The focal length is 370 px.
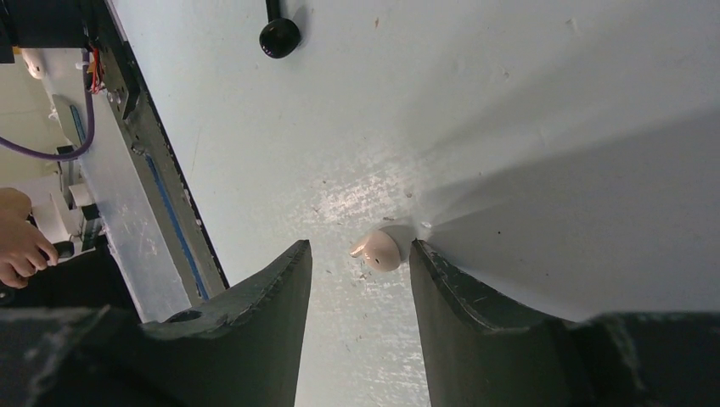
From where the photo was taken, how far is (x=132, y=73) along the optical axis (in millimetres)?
332

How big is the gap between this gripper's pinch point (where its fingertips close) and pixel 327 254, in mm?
54

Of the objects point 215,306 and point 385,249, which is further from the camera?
point 385,249

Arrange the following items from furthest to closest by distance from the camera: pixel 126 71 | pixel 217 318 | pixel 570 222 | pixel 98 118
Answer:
pixel 98 118
pixel 126 71
pixel 570 222
pixel 217 318

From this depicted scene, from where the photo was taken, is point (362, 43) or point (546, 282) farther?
point (362, 43)

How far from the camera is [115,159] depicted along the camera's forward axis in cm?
47.7

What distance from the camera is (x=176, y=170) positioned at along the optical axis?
0.33 metres

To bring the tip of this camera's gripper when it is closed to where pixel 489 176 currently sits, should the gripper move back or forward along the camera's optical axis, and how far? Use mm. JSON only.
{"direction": "back", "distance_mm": 30}

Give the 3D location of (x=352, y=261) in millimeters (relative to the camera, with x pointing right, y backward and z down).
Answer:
(-5, -185, 28)

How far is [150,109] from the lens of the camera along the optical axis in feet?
1.07

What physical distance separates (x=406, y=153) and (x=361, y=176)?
2.9cm

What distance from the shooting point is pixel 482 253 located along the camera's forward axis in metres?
0.13

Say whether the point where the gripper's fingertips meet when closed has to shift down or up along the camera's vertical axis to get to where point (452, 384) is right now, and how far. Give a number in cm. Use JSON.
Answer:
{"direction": "down", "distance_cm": 2.3}

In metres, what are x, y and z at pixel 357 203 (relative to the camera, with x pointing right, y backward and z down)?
(-0.002, -0.169, -0.001)

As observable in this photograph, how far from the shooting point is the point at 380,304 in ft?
0.59

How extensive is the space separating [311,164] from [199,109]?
0.411ft

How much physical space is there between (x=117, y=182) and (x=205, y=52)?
379mm

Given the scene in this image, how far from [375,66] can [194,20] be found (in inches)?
6.08

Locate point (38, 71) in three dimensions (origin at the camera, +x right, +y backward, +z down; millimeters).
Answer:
(-582, -649, -240)

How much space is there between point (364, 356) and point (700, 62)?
0.18 m

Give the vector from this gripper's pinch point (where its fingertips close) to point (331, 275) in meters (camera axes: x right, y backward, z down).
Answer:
(-0.017, -0.053, 0.022)

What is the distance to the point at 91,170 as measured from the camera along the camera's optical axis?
0.65 m

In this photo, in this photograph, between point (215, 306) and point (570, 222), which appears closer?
point (215, 306)

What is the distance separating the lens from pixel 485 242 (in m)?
0.13

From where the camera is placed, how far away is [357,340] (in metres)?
0.20

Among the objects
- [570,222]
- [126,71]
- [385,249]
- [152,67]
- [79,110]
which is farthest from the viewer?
[79,110]

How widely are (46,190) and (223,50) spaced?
1.00 metres
